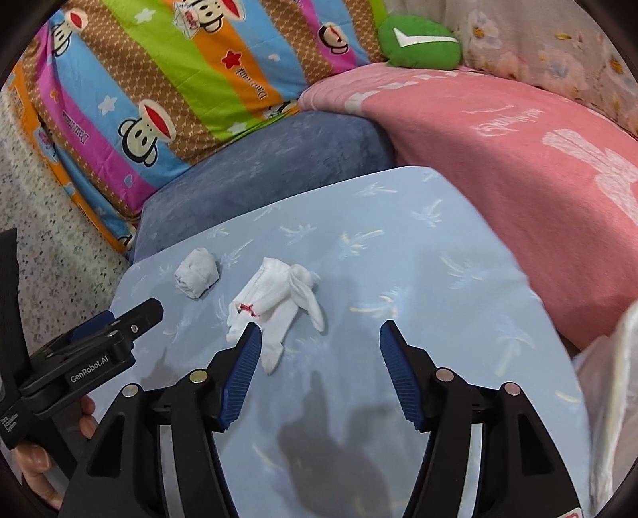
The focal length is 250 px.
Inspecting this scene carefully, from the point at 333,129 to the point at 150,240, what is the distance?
1.691 ft

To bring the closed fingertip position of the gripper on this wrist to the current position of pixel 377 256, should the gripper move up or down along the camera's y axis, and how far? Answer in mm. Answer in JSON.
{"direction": "up", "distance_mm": 48}

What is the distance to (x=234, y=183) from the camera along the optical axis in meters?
0.504

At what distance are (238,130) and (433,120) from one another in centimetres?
64.5

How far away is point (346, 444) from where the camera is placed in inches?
5.77

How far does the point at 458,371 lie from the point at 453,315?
50mm

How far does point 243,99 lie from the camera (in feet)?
2.112

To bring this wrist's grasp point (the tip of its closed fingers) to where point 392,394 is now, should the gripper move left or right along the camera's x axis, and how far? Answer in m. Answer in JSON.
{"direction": "right", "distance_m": 0.052}

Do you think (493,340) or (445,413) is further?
(493,340)

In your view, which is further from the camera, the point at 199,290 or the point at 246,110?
the point at 246,110

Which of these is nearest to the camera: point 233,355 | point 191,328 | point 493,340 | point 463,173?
point 233,355

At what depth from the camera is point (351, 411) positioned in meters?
0.163

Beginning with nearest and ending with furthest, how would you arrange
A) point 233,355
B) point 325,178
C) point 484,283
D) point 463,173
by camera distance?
1. point 233,355
2. point 484,283
3. point 463,173
4. point 325,178

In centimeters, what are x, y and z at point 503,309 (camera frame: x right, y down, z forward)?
(15.8, 3.6, 17.0)

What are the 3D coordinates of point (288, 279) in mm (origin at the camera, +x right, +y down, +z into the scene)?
(-29, 11, 224)

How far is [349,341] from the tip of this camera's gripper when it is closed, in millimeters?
78

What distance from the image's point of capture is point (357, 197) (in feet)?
1.051

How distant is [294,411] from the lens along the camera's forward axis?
0.174m

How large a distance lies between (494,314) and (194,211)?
21.58 inches

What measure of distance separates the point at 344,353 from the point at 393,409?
0.062 metres

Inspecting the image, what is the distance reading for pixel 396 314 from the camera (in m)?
0.203

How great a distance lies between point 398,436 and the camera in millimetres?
139

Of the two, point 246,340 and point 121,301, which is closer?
point 246,340

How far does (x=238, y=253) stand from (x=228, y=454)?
0.802 ft

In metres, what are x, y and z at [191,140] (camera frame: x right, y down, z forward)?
(-0.419, -0.415, 0.648)

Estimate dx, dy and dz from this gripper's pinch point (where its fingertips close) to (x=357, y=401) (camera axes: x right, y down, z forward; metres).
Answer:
(0.027, 0.064, 0.037)

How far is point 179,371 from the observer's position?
0.227m
